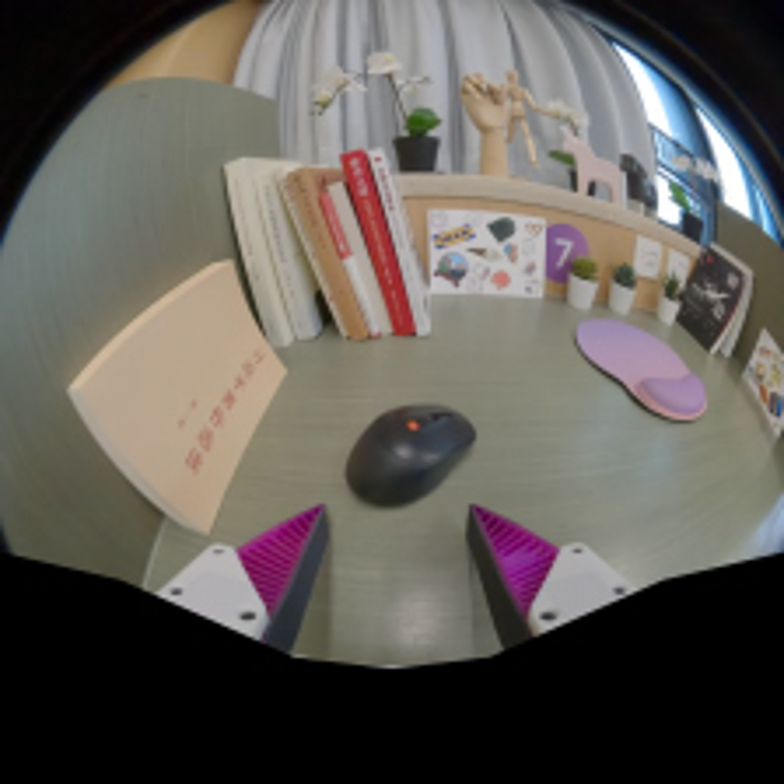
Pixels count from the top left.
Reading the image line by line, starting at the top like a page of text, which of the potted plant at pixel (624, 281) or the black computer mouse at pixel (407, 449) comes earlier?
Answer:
the potted plant
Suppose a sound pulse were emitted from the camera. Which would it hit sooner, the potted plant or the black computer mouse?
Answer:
the black computer mouse
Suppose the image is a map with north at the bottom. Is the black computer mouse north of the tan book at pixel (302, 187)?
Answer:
yes
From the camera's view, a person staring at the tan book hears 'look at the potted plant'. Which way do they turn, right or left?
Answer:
right
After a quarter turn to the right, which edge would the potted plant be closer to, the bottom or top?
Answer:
bottom
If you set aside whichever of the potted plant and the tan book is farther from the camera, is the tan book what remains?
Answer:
yes
